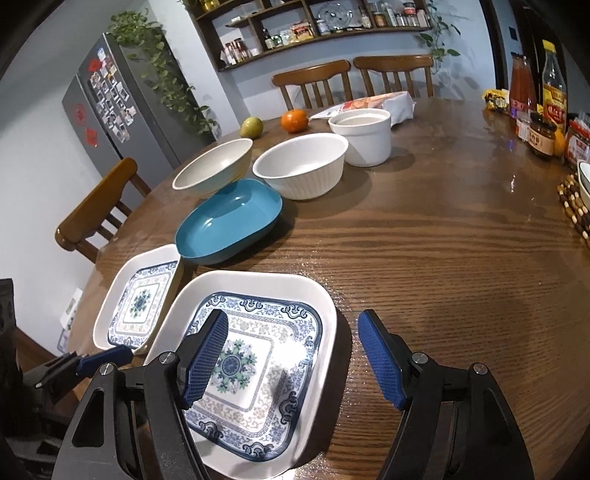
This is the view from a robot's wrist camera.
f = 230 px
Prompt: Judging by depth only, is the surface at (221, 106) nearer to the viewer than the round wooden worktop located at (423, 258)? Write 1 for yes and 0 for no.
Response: 0

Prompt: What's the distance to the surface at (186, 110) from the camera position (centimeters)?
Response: 111 cm

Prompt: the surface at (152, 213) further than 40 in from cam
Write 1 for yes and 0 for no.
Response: 0

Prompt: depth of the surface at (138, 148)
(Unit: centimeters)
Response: 104 cm

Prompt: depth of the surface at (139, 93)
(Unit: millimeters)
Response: 804 mm

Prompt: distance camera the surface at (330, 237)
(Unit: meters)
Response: 0.21 m

